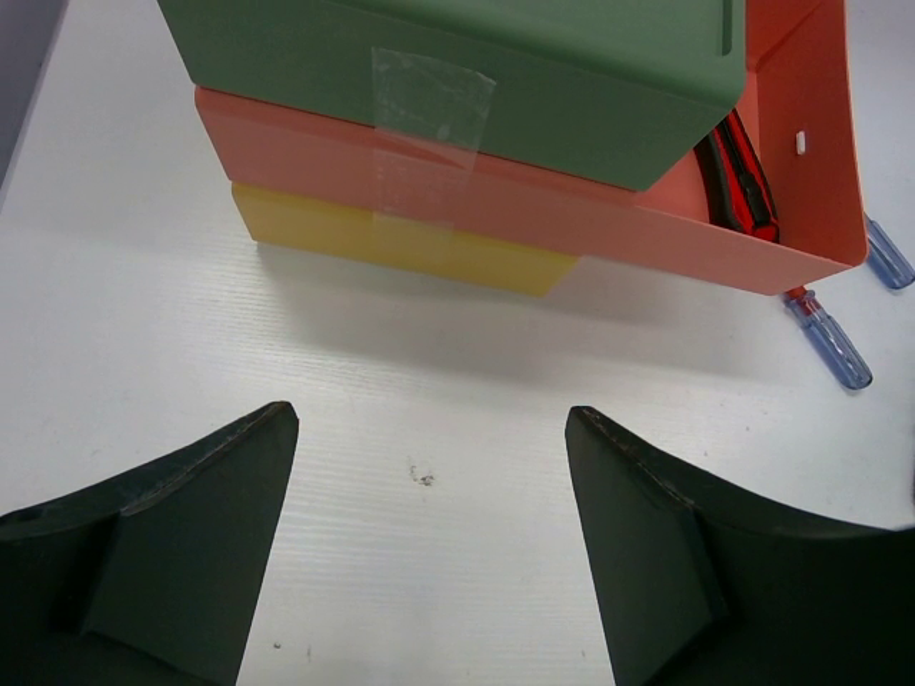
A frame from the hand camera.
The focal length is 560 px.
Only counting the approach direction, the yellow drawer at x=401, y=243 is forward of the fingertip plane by 18.0 centimeters.
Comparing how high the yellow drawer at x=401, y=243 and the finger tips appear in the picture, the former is higher.
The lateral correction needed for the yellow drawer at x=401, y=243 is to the left.
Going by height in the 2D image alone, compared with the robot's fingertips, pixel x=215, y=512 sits lower.
